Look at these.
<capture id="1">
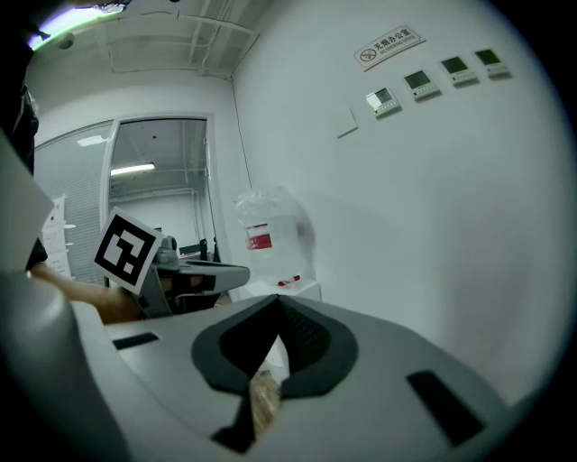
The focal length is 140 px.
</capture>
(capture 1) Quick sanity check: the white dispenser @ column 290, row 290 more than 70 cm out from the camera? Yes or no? no
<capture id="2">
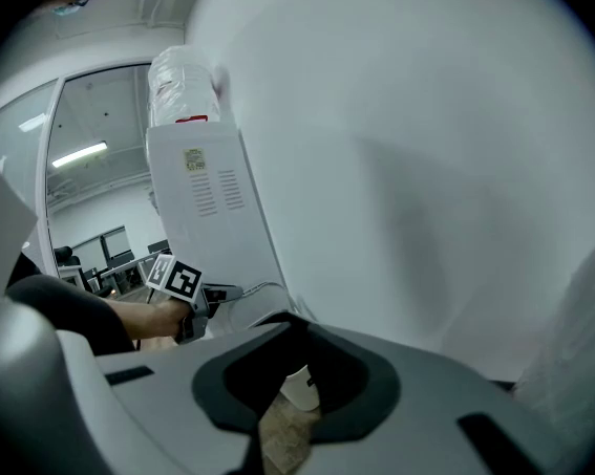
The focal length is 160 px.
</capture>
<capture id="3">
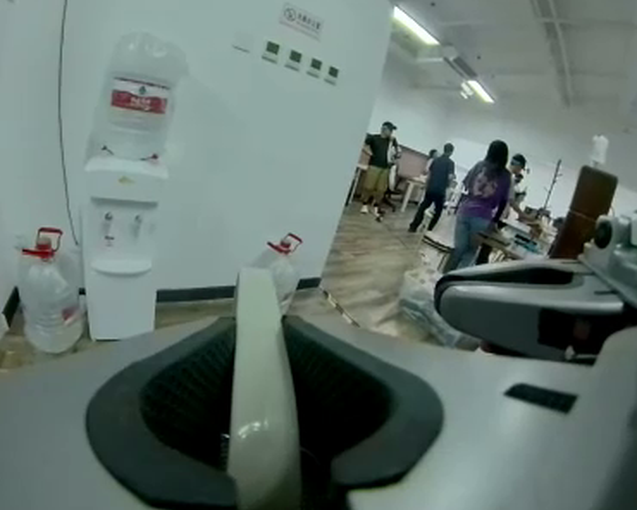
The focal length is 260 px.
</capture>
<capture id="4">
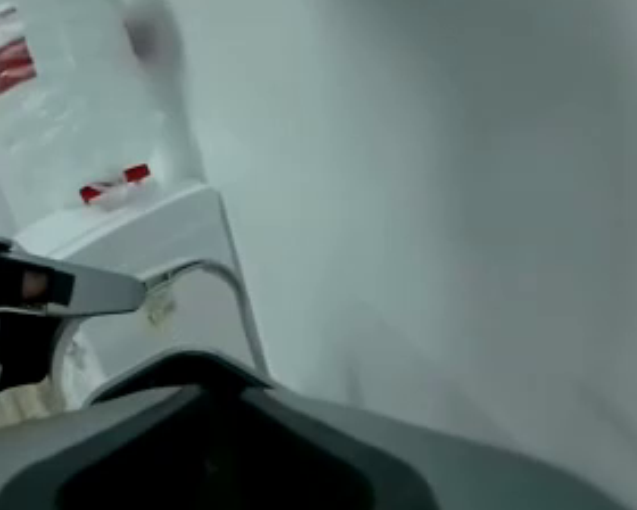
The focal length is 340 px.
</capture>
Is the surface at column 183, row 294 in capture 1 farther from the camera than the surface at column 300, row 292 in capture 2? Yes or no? no
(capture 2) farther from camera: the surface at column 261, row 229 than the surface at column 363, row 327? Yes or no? yes
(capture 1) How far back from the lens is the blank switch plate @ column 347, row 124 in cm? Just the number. 36.4
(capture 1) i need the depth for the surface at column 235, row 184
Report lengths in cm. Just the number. 109.2
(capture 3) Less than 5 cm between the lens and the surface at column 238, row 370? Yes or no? no
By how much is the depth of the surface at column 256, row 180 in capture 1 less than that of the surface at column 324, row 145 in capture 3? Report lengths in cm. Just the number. 47.9
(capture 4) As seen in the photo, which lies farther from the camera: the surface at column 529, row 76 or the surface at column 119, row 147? surface at column 119, row 147
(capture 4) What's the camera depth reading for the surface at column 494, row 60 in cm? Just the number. 24.3
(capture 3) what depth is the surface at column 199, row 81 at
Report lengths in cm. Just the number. 83.2
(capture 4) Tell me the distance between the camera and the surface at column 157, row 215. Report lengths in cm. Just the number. 42.3
